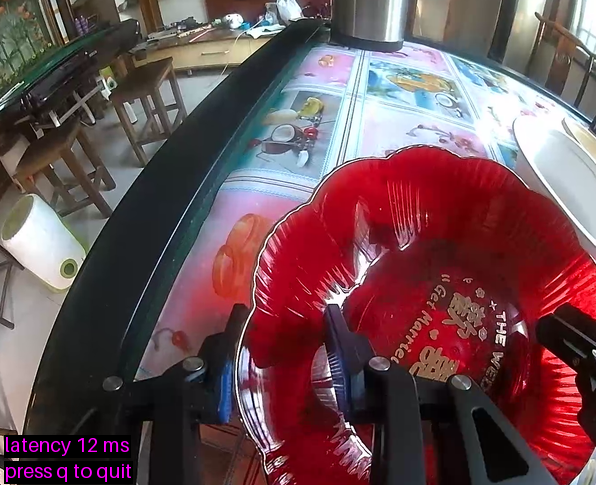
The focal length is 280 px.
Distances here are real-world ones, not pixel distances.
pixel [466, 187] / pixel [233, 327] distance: 0.142 metres
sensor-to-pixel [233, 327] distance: 0.095 metres
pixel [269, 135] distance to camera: 0.208 metres
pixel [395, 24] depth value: 0.318 metres
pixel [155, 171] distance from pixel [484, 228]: 0.236 metres
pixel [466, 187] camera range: 0.137 metres
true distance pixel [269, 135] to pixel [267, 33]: 1.921 metres
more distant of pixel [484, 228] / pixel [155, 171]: pixel [155, 171]
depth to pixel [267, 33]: 1.530 metres
